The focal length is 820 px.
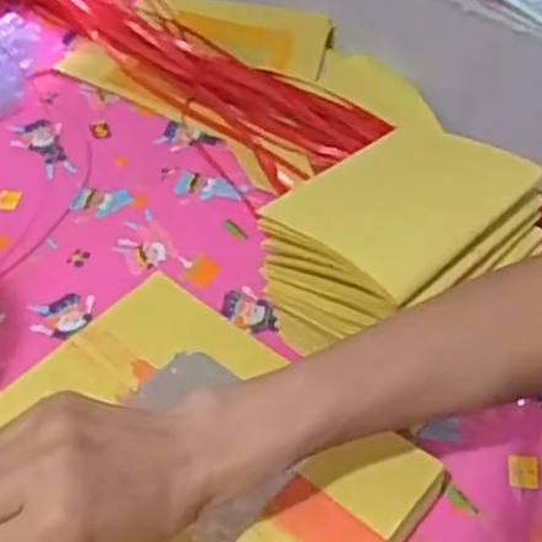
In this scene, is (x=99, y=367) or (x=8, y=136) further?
(x=8, y=136)

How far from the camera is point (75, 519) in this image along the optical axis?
0.326 meters

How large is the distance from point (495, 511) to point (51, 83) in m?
0.545

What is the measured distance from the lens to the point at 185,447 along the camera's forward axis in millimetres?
372

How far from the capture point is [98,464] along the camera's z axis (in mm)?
339

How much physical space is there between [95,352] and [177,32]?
0.395 m

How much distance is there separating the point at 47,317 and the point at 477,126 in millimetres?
372

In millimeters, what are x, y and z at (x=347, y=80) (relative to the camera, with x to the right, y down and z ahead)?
(67, -167, 713)

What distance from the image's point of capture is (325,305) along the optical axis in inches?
20.25

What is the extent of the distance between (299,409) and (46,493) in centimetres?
11.5

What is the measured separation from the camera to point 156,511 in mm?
351

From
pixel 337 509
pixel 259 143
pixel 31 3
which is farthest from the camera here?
pixel 31 3

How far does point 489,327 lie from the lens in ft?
1.286

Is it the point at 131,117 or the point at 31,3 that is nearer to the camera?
the point at 131,117

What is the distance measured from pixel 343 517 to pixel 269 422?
10.3 cm

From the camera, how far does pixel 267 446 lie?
0.376 meters

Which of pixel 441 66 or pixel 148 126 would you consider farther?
pixel 148 126

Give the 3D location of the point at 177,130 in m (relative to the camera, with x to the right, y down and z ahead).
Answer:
(-0.084, -0.126, 0.730)

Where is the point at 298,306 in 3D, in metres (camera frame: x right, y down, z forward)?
(0.018, 0.023, 0.537)

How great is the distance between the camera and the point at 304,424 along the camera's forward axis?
37.9cm

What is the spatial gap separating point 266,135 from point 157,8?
24.2 centimetres

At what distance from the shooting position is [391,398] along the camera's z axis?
0.388 m

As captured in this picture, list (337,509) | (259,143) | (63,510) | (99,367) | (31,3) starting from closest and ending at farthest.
(63,510)
(337,509)
(99,367)
(259,143)
(31,3)
